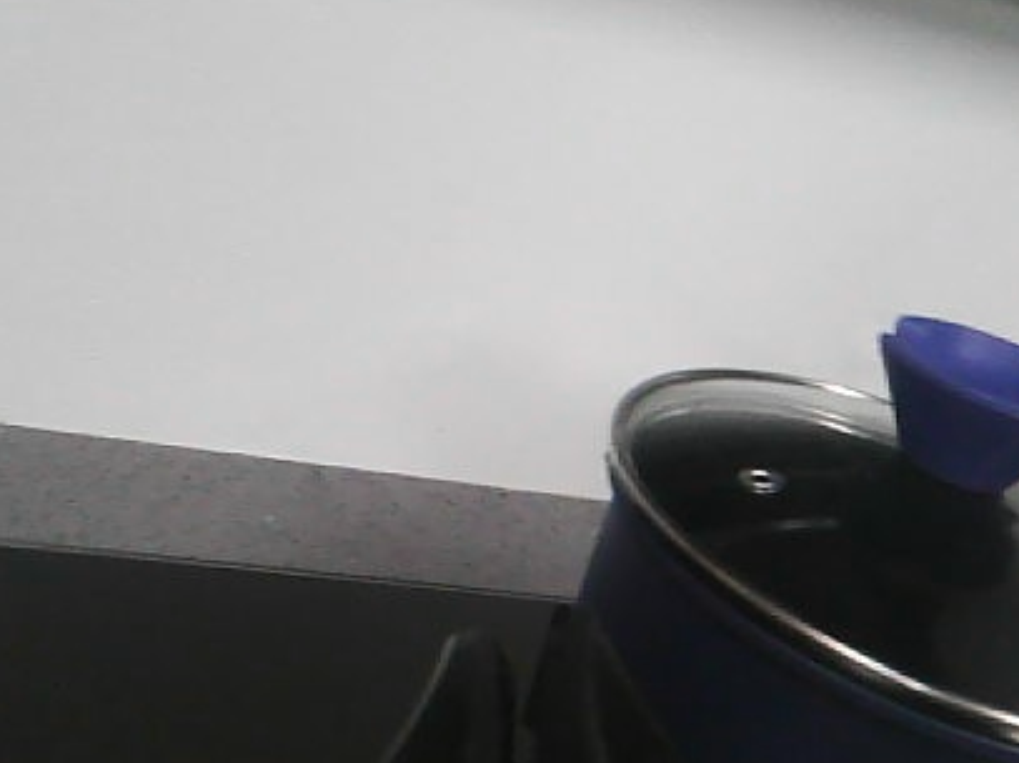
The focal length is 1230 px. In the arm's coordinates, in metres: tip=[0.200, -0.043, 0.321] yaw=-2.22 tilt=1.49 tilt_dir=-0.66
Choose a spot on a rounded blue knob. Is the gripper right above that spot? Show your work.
Rounded blue knob: at (990, 411)
Going straight down, the gripper lands: below the picture
Offset right in the picture ≈ 0.112 m
Offset up in the picture ≈ 0.155 m
Picture right, in the arm's axes = (cos(yaw), sin(yaw)) = (cos(-2.22), sin(-2.22)) = (-0.605, -0.797)
Picture up, in the arm's axes = (-sin(yaw), cos(yaw)) = (0.797, -0.605)
Move = offset right × picture right + offset up × picture up = 0.112 × (-0.605, -0.797) + 0.155 × (0.797, -0.605) = (0.056, -0.183) m
Target = tip + move = (0.200, -0.043) + (0.056, -0.183) = (0.256, -0.226) m
Distance to move = √(0.056² + (-0.183)²) = 0.191 m
Lined up (within 0.02 m)? 0.191 ≥ 0.02, so no
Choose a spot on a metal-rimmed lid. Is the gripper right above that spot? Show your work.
Metal-rimmed lid: at (1007, 646)
Going straight down, the gripper lands: below the picture
Offset right in the picture ≈ 0.120 m
Offset up in the picture ≈ 0.123 m
Picture right, in the arm's axes = (cos(yaw), sin(yaw)) = (cos(-2.22), sin(-2.22)) = (-0.605, -0.797)
Picture up, in the arm's axes = (-sin(yaw), cos(yaw)) = (0.797, -0.605)
Move = offset right × picture right + offset up × picture up = 0.120 × (-0.605, -0.797) + 0.123 × (0.797, -0.605) = (0.025, -0.170) m
Target = tip + move = (0.200, -0.043) + (0.025, -0.170) = (0.225, -0.213) m
Distance to move = √(0.025² + (-0.170)²) = 0.172 m
Lined up (within 0.02 m)? 0.172 ≥ 0.02, so no
